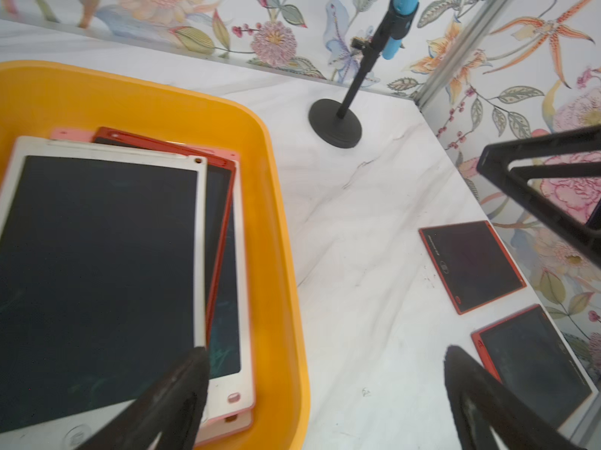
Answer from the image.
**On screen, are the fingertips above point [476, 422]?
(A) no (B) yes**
B

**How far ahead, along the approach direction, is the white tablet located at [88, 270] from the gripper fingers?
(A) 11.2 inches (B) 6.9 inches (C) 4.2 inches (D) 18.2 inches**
C

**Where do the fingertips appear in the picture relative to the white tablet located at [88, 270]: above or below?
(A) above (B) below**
B

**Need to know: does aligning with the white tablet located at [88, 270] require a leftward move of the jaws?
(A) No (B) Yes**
B

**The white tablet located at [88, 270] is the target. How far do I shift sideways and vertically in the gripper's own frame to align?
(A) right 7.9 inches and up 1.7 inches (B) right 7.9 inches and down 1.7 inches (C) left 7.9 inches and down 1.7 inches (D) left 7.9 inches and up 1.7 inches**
C

